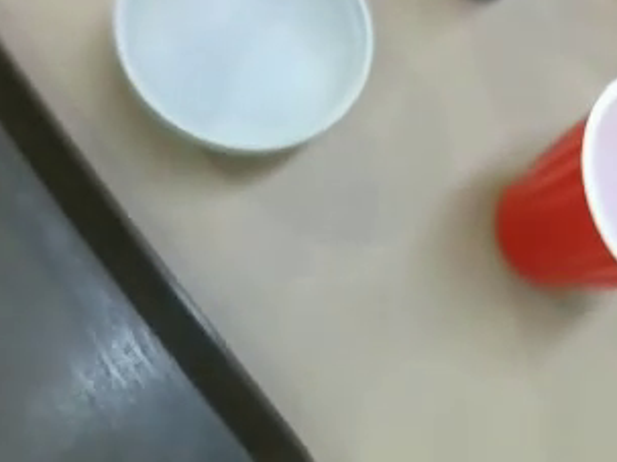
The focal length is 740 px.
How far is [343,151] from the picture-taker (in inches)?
14.55

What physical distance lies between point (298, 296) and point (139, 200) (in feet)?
0.29

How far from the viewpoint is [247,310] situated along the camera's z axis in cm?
34.0

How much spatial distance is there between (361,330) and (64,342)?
5.61 inches

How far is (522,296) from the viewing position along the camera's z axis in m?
0.39

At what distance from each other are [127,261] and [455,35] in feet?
0.73

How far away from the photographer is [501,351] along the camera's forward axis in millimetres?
381

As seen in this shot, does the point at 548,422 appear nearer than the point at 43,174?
No

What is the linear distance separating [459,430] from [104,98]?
0.24 meters

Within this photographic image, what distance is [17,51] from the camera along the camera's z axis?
32.4cm

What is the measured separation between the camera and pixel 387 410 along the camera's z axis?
355mm

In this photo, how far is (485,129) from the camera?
0.40 meters

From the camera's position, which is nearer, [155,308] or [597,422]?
[155,308]

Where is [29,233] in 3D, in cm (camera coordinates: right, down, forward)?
(-11.9, -0.1, 30.1)

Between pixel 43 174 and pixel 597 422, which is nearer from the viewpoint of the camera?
pixel 43 174

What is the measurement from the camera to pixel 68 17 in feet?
1.10

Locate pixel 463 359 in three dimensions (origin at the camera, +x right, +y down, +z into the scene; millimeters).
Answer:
(80, 66, 373)

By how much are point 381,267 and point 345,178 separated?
4.8 cm

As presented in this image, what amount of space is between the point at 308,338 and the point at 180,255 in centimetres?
7.3

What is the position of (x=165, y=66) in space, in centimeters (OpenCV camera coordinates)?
(-6.7, -7.8, 33.9)

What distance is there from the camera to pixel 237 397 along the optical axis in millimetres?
303
